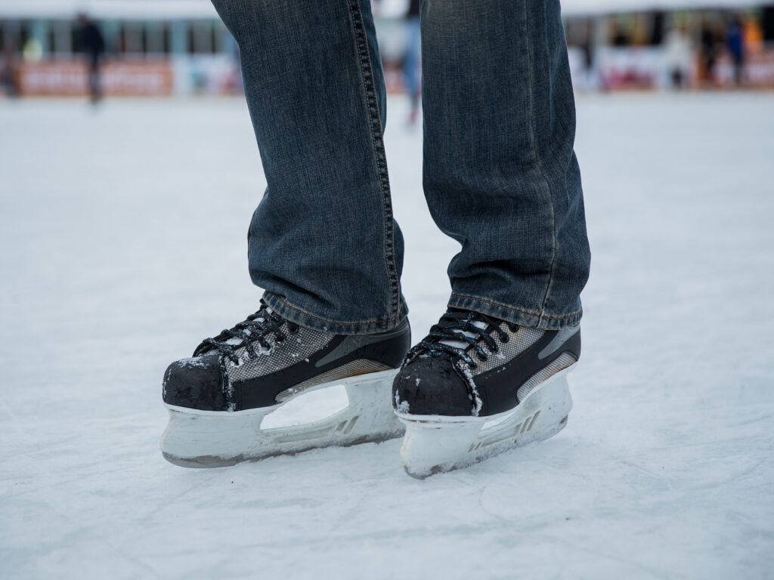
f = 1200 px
From where this photo was taken, how far away is the jeans hem near (331, 325)?
A) 1.4 m
B) 0.9 m
A
Does the white skate blade holder near (289, 439) sit beyond the 0.95 m mark from the camera?
A) Yes
B) No
A
What is the depth value of the ice skate near (270, 382)?
A) 1.4 m
B) 1.0 m
A
Estimate how far the black toe cap near (431, 389) lies from the ice skate near (270, 382) in the physical scene.
A) 0.2 m
B) 0.4 m
A
Give the depth of the black toe cap near (431, 389) relative to the camera.
A) 4.6 m
B) 1.3 m
C) 2.5 m
D) 0.7 m
B
